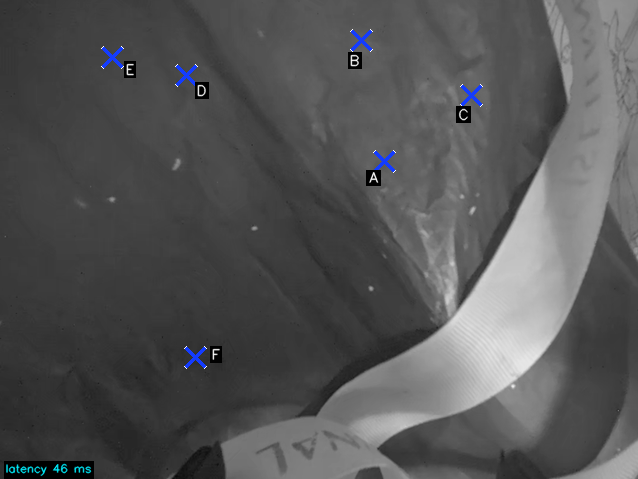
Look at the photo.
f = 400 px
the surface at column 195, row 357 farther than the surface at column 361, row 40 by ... 2.4cm
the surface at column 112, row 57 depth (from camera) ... 9.2cm
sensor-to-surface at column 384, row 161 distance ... 9.2cm
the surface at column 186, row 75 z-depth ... 9.2cm
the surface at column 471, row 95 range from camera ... 9.3cm
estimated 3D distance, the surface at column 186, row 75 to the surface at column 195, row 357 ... 6.7cm
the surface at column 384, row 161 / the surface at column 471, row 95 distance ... 2.6cm
